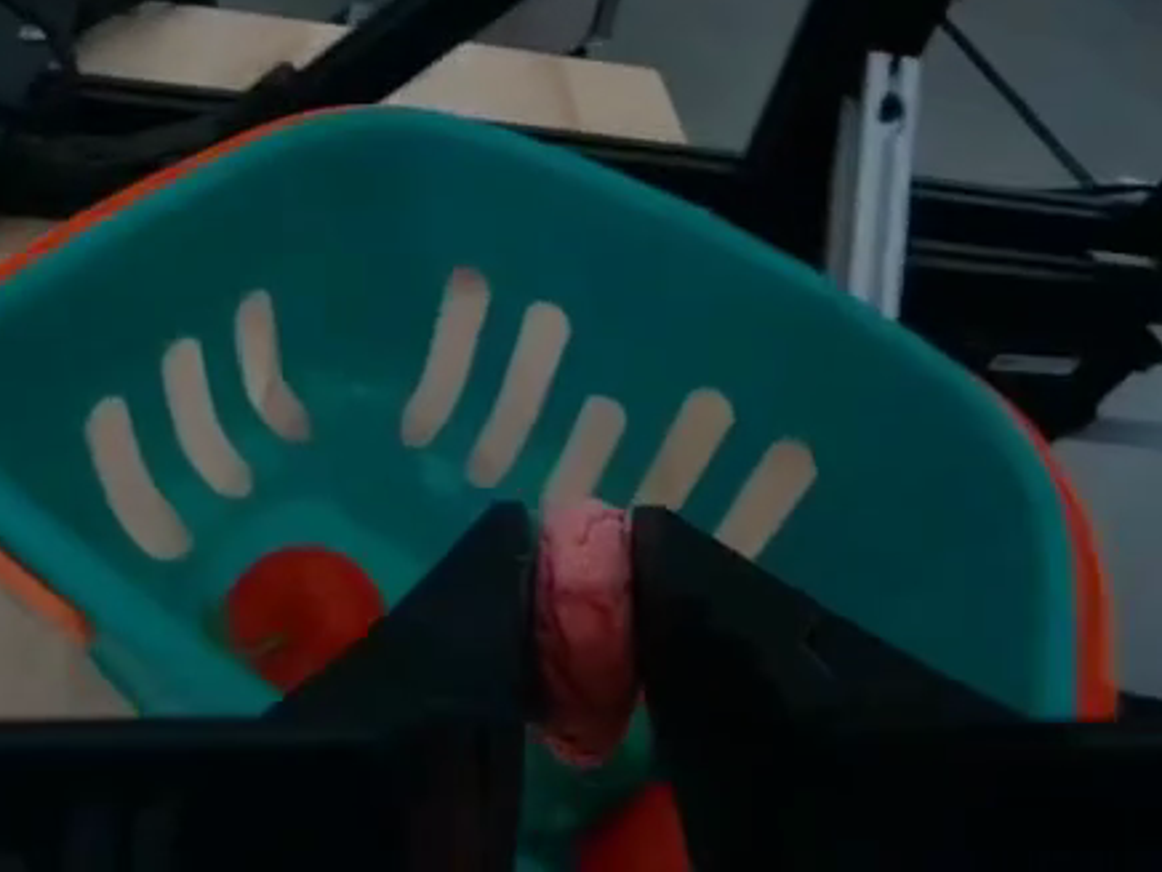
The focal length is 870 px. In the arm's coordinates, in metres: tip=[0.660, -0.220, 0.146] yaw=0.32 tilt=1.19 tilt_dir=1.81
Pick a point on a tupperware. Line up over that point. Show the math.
Tupperware: at (523, 393)
Going straight down, the gripper lands at: (582, 551)
Error right in the image ≈ 0.015 m (measured parallel to the ground, though from here the point appears left of the landing spot)
Error up in the image ≈ 0.131 m
Image right, in the arm's axes = (cos(yaw), sin(yaw)) = (cos(0.32), sin(0.32)) = (0.949, 0.315)
Image up, in the arm's axes = (-sin(yaw), cos(yaw)) = (-0.315, 0.949)
Move = error right * image right + error up * image up = 0.015 * (0.949, 0.315) + 0.131 * (-0.315, 0.949) = (-0.027, 0.129) m
New position = tip + move = (0.660, -0.220) + (-0.027, 0.129) = (0.633, -0.091) m
Distance to move = sqrt((-0.027)^2 + 0.129^2) = 0.132 m
Lined up already (within 0.02 m)? 0.132 >= 0.02, so no
